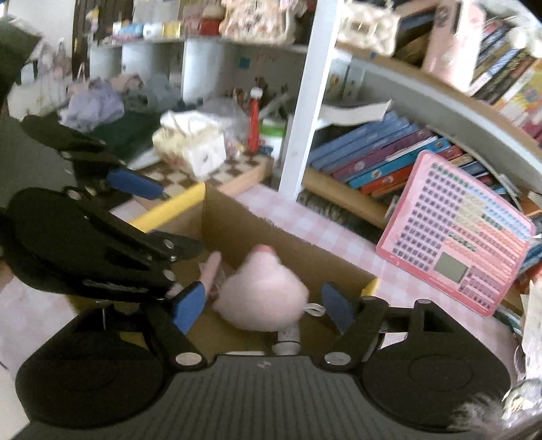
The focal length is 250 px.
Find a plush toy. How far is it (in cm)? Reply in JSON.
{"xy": [262, 298], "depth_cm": 23.3}
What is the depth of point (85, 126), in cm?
48.7
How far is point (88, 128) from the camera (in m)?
0.478
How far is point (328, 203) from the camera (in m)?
0.538
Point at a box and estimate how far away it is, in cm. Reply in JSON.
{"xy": [271, 233], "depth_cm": 28.1}
